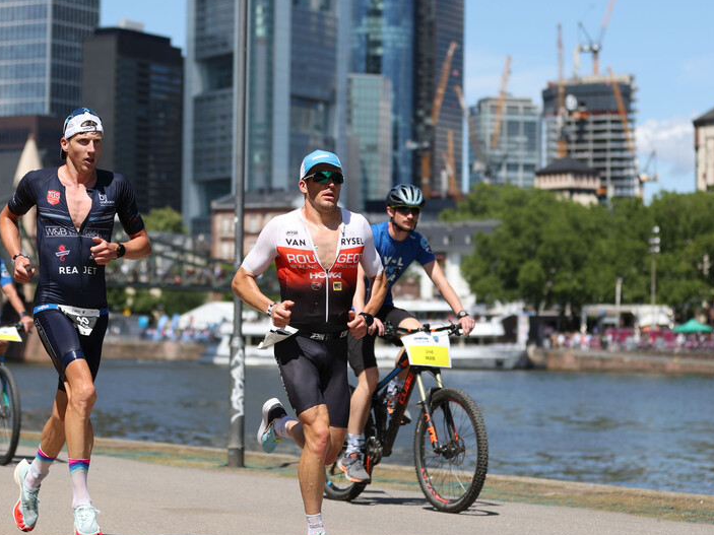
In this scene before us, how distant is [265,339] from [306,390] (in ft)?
1.12

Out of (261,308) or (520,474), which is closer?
(261,308)

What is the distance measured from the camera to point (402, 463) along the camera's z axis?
20.6 m

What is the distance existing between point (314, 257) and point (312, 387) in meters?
0.67

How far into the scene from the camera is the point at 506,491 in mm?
10844

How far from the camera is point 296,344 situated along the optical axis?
702 centimetres

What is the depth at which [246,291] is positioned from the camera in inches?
282

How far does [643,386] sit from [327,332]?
56.7 meters

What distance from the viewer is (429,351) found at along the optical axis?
934cm

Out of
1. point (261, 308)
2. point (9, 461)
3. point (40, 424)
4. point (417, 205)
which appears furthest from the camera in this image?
point (40, 424)

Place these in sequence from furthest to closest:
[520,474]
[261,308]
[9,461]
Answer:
[520,474]
[9,461]
[261,308]

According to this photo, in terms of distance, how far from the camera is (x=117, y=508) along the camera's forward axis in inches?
348

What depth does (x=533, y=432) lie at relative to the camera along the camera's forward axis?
32058 millimetres

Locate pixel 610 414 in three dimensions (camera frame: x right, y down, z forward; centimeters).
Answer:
(760, 441, 4112)

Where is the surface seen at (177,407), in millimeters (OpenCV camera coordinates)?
(-5844, 4557, 44353)

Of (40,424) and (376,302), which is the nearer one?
(376,302)

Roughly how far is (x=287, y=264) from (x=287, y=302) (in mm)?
249

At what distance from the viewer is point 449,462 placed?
912 cm

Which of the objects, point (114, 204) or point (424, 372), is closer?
point (114, 204)

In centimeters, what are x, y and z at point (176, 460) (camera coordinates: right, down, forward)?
(-174, 186, 1312)

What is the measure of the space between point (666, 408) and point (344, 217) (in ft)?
128

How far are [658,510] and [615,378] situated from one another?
6241 cm

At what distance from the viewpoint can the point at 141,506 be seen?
898 cm
